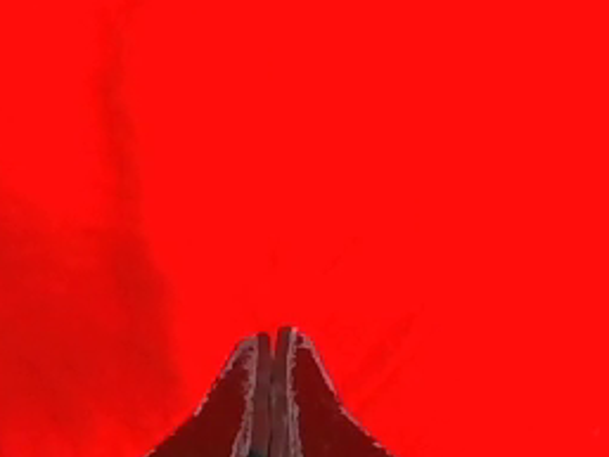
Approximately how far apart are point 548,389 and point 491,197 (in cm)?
4.8

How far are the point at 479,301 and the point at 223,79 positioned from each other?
72 mm

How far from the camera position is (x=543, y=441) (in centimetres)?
21.0

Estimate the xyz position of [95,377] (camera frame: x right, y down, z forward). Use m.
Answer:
(-0.042, 0.030, 0.184)

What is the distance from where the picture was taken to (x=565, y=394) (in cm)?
20.8

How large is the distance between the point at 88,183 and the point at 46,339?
1.28 inches

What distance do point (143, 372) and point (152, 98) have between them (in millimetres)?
55

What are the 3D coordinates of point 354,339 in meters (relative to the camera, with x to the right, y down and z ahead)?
(0.010, 0.023, 0.193)

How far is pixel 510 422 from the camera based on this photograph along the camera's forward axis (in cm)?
20.7

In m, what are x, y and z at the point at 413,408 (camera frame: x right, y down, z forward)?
(0.023, 0.039, 0.201)

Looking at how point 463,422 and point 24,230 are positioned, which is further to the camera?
point 463,422

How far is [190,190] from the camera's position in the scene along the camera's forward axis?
0.178 metres

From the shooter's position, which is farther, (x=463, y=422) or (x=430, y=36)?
(x=463, y=422)

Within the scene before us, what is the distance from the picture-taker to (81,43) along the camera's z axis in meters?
0.166

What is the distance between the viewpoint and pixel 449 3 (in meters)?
0.177

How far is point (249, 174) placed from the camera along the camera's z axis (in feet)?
0.587

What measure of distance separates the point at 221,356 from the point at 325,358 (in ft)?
0.071

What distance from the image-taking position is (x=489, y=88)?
18.3 cm

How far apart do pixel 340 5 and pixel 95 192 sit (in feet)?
0.188

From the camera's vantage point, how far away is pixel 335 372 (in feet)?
0.638
